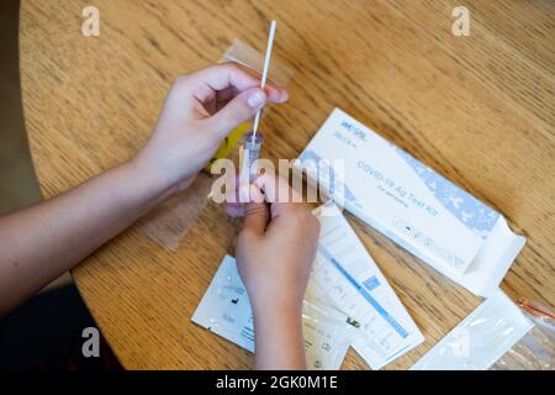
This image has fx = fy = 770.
<question>how wide would u say the plastic test tube at (252, 152) is
Give it in cm. Leave out the unit.</question>
<answer>1.1</answer>
<question>How long is the plastic wrapper at (197, 193) at its longest point? Give it in cm. Leave out the unit.</question>
<answer>16.1</answer>
